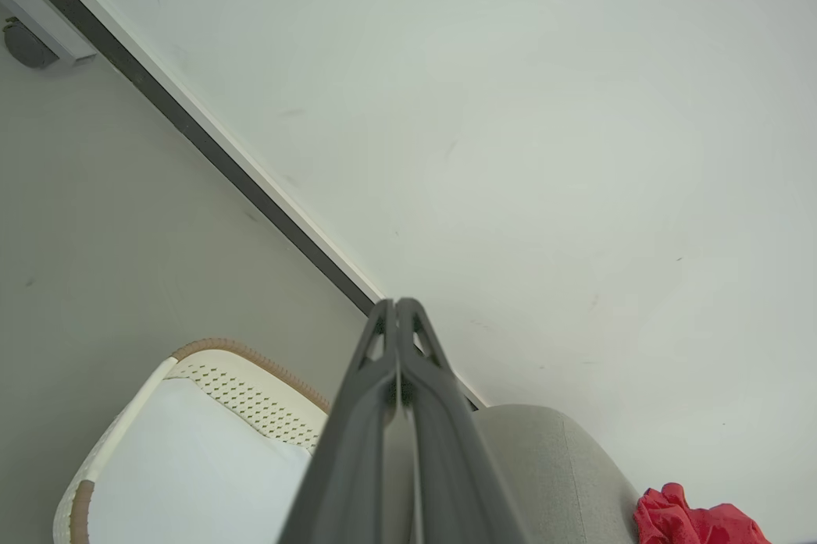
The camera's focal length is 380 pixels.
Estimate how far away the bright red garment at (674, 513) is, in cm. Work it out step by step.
True size ≈ 14.4 cm
Opposite edges: (634, 513), (742, 513)
Apparent size = 742 - 634 = 108 px
Depth = focal length · true size / apparent size = 380 · 14.4 / 108 = 50.7 cm
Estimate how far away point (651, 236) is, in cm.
66.2
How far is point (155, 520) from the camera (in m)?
0.37
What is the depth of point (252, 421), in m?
0.50
